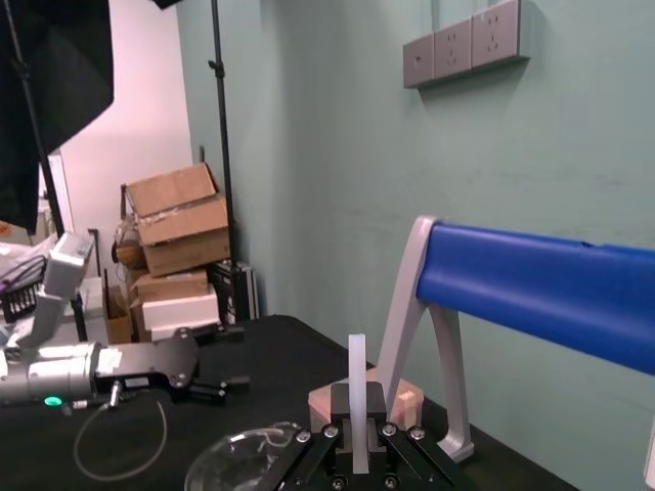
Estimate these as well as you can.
Relative to the camera, point x=455, y=341 sits at a depth of 0.402 m.
From point x=348, y=231 to point x=367, y=122 it is 0.308 m.
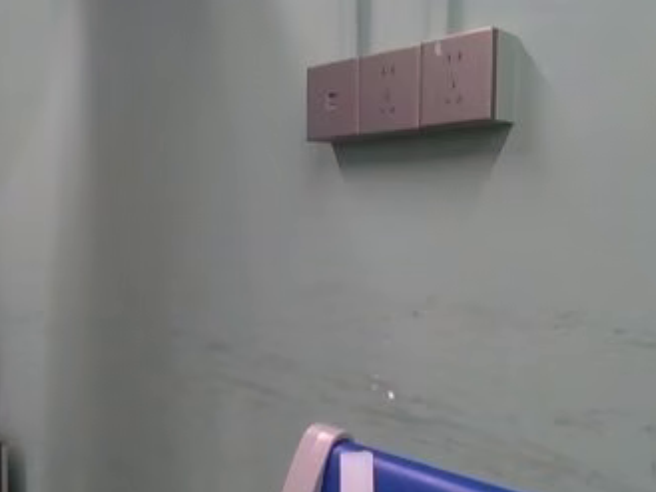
Relative to the camera, point x=158, y=277 sits at a depth of 1.246 m.
From point x=98, y=218 to point x=90, y=154 it is 0.120 m.
